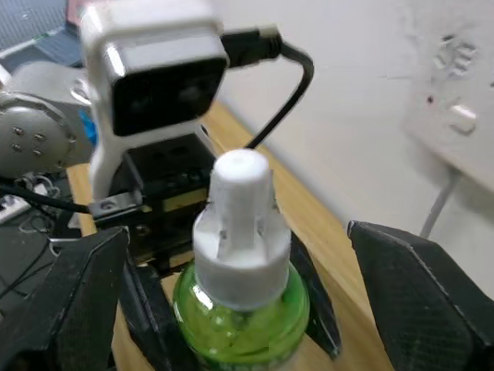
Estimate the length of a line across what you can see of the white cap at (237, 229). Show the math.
Real span ≈ 2.5 cm
Endpoints: (193, 229), (289, 229)
Span in pixels = 289 − 193 = 96 px
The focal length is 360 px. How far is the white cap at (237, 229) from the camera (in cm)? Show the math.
Distance from the camera = focal length × real span ÷ span in pixels = 360 × 2.5 ÷ 96 = 9.4 cm
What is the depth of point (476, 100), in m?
0.215
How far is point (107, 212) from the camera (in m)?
0.142
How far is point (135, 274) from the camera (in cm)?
13.6
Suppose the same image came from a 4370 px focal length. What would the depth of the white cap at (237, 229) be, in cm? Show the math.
Distance from the camera = focal length × real span ÷ span in pixels = 4370 × 2.5 ÷ 96 = 113.8 cm
